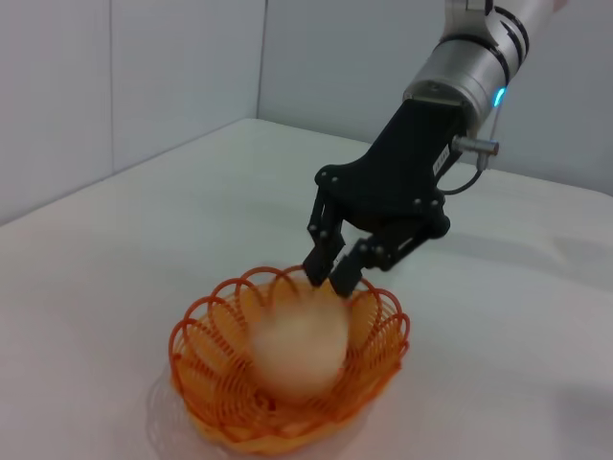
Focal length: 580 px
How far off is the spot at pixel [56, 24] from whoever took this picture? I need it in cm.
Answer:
53.6
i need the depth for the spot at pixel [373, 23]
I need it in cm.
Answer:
88.1
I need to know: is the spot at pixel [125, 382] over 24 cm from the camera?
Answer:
Yes
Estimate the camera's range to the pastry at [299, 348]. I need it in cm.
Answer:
35.5
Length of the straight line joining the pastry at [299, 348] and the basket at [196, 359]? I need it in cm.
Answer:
6.2
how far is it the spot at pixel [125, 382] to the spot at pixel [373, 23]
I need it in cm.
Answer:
68.7
